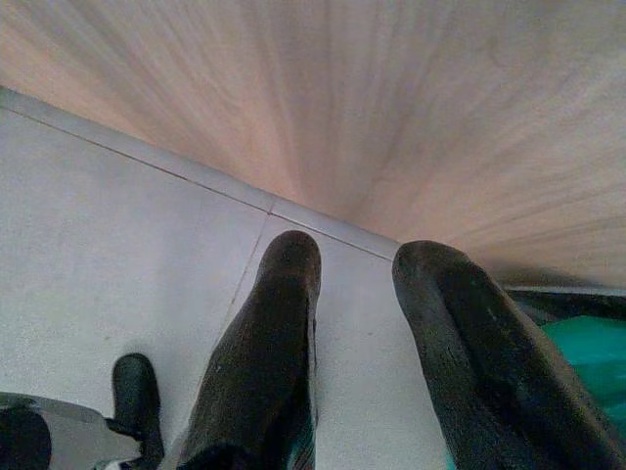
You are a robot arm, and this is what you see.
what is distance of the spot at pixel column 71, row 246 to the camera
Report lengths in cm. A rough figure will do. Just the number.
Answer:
66
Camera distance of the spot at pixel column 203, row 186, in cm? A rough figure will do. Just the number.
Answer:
67
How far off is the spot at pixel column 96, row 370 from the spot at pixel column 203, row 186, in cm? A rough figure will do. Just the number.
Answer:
35
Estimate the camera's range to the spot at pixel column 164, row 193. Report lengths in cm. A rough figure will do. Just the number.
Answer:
67
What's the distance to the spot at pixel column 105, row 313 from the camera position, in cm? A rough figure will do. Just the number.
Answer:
64
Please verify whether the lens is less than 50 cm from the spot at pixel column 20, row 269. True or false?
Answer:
false
